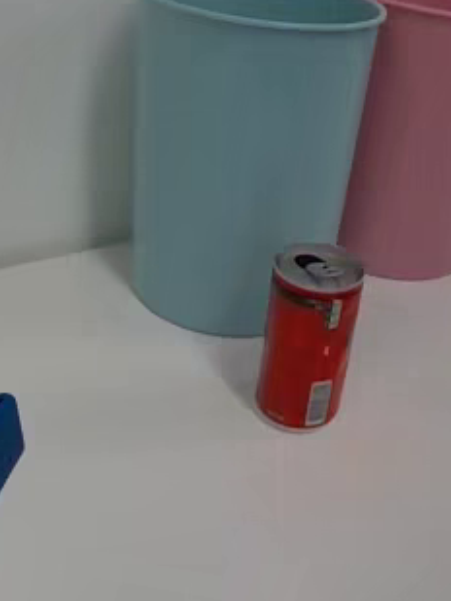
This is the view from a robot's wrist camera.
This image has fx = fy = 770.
Where in the image can you see a can?

x=310, y=333

Depth to the spot at x=175, y=111, please.

0.453 m.

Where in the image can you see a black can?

I can't tell, because I don't see any black can.

